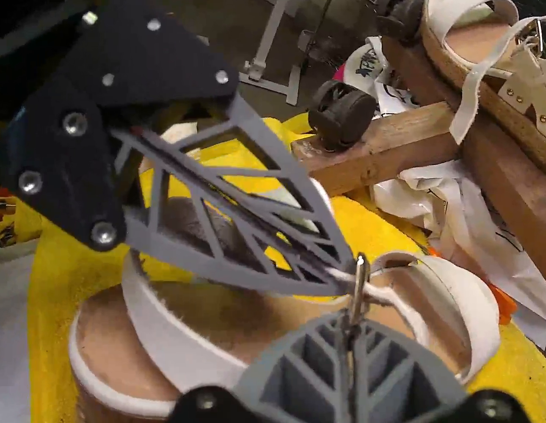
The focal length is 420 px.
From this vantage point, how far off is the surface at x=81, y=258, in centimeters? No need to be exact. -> about 21 centimeters
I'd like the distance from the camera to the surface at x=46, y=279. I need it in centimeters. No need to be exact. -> about 20 centimeters
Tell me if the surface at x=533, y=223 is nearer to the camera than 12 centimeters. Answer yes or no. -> no
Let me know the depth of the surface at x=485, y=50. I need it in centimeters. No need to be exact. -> about 33 centimeters
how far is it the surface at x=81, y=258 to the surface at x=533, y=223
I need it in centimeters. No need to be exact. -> about 29 centimeters
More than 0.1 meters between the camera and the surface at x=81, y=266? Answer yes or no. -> yes
